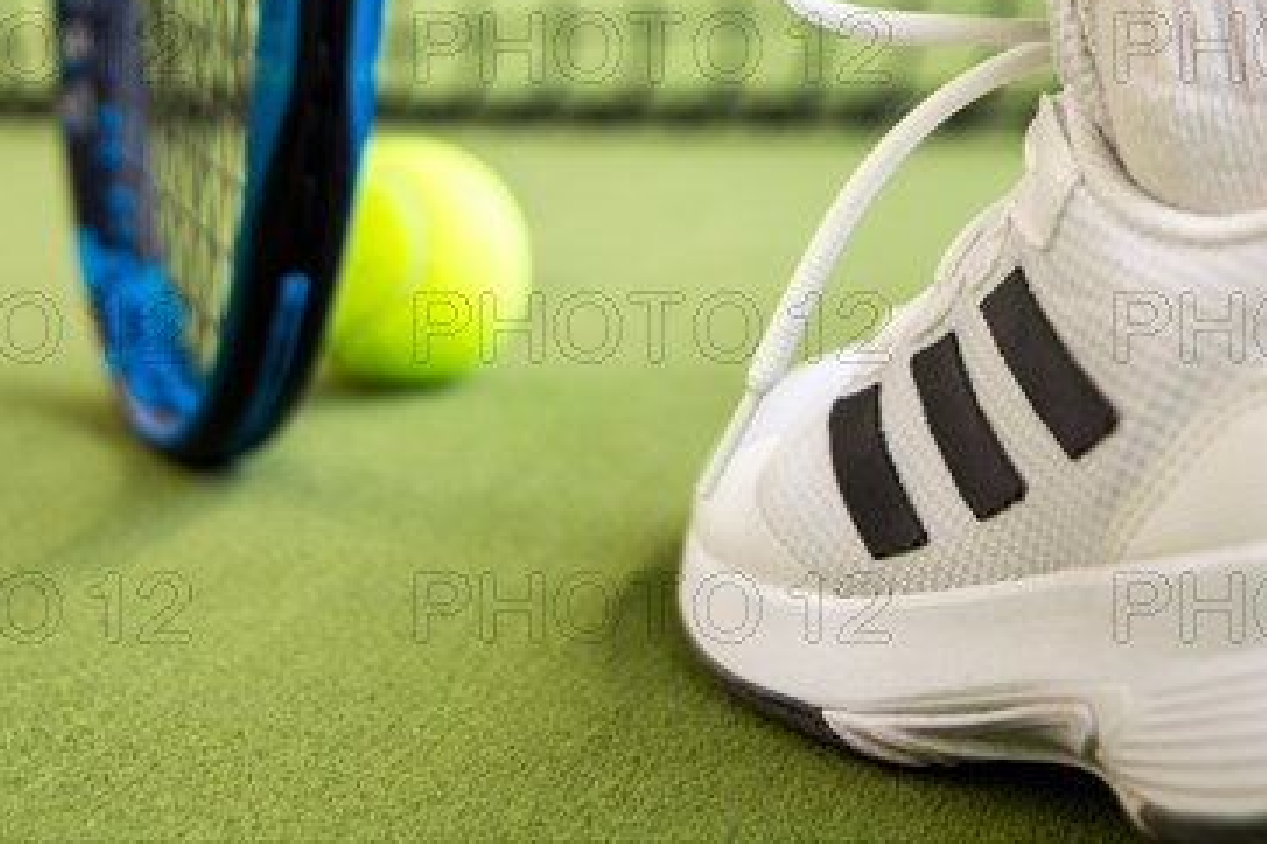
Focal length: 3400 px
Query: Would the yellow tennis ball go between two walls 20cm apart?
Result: yes
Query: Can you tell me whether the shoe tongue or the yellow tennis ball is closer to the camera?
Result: the shoe tongue
